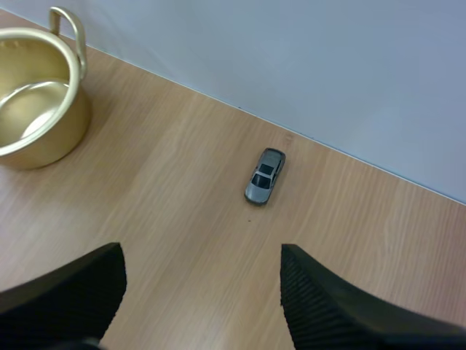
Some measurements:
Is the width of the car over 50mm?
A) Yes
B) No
B

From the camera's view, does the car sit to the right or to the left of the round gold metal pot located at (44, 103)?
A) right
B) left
A

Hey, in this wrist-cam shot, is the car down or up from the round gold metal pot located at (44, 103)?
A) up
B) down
B

